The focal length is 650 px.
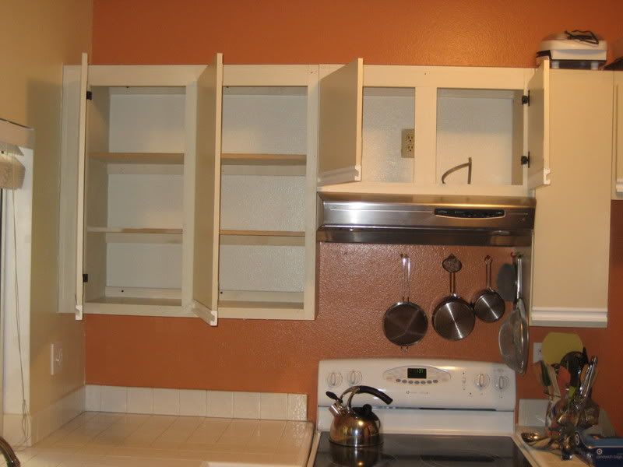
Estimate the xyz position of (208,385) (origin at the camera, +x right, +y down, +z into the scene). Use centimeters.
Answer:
(-43, 64, 271)

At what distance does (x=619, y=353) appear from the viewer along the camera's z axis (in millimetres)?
2631

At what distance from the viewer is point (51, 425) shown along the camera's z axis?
2.40m

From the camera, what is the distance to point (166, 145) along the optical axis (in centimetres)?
274

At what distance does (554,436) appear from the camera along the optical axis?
7.62 feet

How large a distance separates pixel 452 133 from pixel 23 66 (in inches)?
63.8

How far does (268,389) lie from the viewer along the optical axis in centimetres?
269

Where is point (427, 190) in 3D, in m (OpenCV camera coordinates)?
(0.41, -0.15, 2.30)

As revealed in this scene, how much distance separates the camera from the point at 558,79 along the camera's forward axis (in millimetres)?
2277

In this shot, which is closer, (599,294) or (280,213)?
(599,294)

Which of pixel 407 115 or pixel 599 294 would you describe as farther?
pixel 407 115

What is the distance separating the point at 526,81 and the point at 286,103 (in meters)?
0.95

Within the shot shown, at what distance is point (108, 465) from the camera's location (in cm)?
210

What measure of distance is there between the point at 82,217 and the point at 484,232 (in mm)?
1387

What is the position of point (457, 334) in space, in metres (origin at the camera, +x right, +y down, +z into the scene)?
(0.59, 0.41, 2.64)

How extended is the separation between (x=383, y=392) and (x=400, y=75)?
1204 millimetres

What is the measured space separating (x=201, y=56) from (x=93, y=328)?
123cm

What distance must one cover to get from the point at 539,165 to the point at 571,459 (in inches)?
39.7

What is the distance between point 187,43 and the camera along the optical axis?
8.84 ft

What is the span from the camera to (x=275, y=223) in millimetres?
2713
